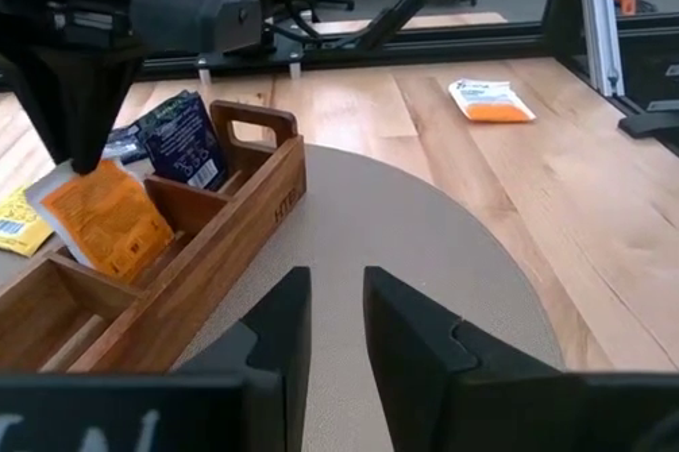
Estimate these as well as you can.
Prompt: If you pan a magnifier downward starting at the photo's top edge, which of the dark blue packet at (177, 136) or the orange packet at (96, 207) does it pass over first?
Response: the dark blue packet

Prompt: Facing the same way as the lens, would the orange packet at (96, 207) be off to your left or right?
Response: left

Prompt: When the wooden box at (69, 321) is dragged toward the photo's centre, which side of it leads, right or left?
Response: right

